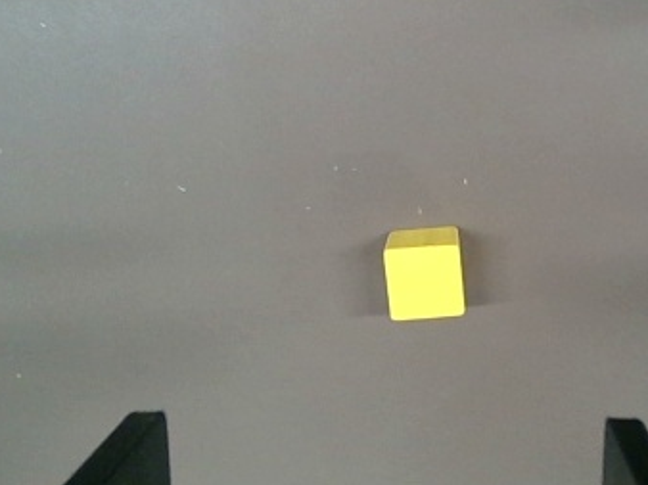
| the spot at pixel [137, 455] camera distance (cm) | 14.6 |
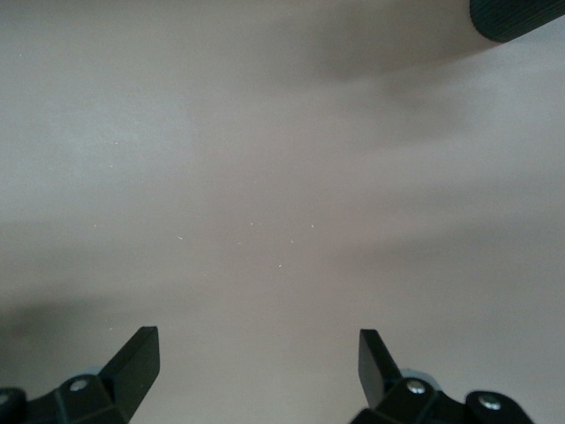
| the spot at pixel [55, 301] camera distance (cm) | 53.8 |
